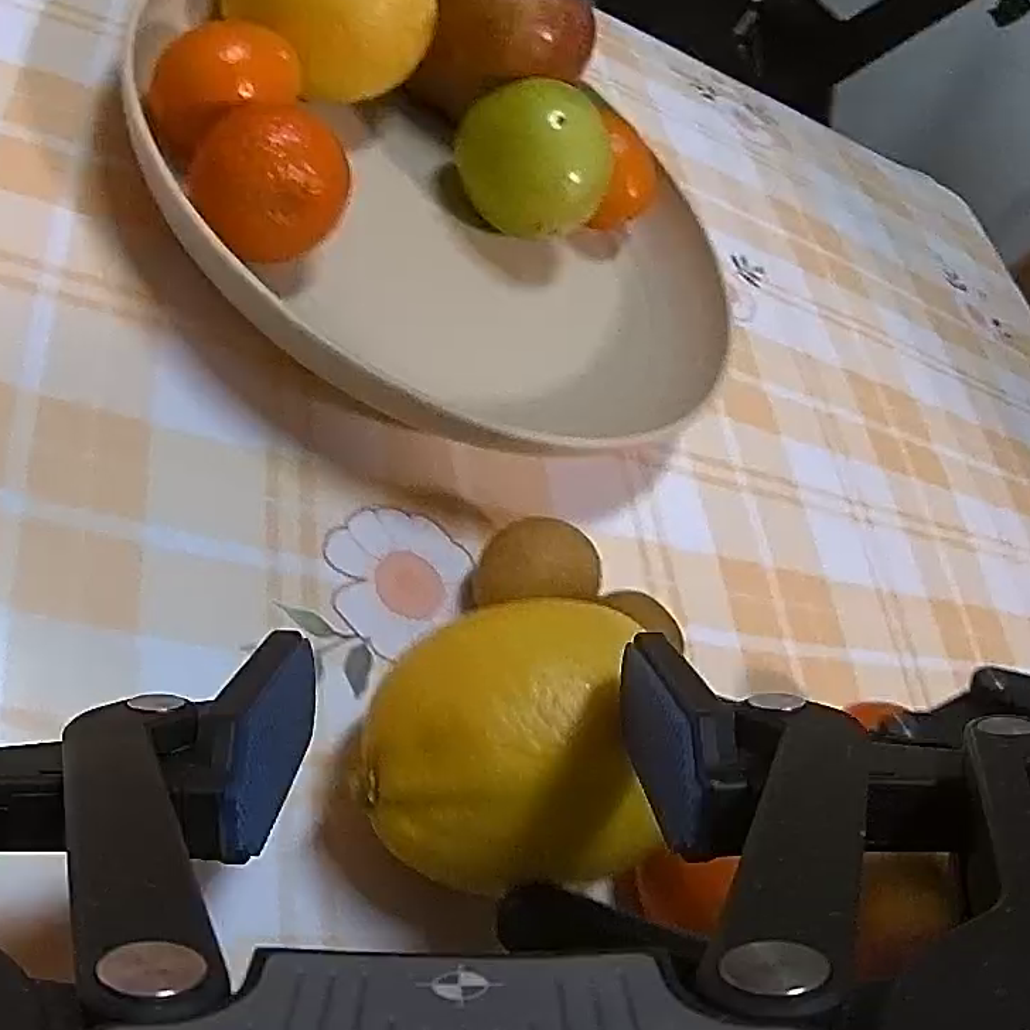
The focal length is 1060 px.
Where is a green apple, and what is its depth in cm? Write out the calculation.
Position in the image: (535, 142)
Edge pixels: (503, 85), (565, 230)
Apparent span = √((565 - 503)² + (230 - 85)²) = 158 px
True span ≈ 4.6 cm
Depth = focal length · true span / apparent span = 1060 · 4.6 / 158 = 30.9 cm
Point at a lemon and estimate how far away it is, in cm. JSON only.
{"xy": [495, 774], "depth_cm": 15.1}
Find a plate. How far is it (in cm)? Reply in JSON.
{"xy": [582, 340], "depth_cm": 31.4}
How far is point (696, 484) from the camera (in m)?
0.310
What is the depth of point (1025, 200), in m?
1.352
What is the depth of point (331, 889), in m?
0.180
